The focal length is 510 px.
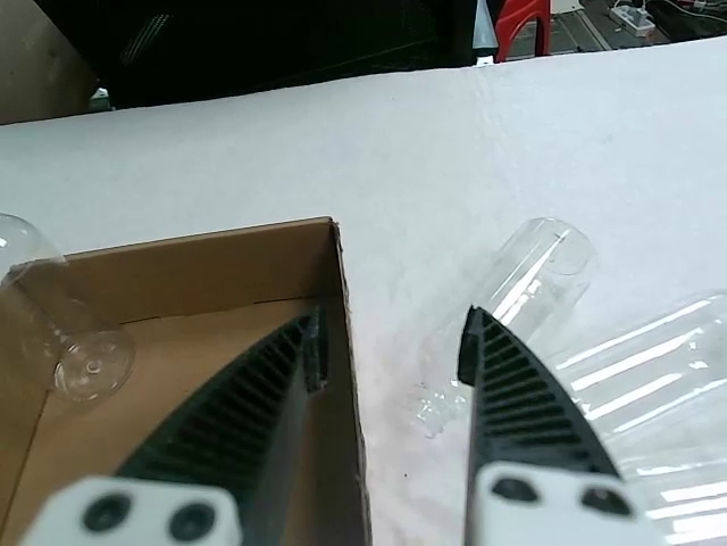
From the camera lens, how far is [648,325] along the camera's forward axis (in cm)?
25.5

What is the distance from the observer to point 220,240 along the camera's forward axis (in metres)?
0.241

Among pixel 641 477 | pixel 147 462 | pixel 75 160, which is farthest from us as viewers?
pixel 75 160

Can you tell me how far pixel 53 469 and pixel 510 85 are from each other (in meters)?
0.401

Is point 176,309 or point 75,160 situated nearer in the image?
point 176,309

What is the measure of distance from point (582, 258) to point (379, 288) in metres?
0.114

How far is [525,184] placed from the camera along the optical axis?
13.18 inches

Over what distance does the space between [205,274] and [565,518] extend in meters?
0.220

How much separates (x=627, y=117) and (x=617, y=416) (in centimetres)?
24.5

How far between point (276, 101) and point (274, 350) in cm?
36.4

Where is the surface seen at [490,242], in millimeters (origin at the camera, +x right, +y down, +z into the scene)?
(69, -18, 303)

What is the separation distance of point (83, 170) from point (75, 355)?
7.37 inches

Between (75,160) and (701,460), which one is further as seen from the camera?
(75,160)

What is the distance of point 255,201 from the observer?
351 mm

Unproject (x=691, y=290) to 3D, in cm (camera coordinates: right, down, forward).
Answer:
(16.4, 0.9, 26.6)

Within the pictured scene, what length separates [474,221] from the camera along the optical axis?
1.037 ft

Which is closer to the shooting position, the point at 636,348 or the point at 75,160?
the point at 636,348

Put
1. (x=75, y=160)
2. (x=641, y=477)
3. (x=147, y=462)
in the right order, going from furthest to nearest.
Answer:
(x=75, y=160)
(x=641, y=477)
(x=147, y=462)

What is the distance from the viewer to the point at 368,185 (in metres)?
0.350

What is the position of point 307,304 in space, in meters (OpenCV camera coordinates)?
(-0.037, 0.017, 0.281)

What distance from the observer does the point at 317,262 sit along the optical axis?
257mm

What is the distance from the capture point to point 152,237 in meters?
0.336

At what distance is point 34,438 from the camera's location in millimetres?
243
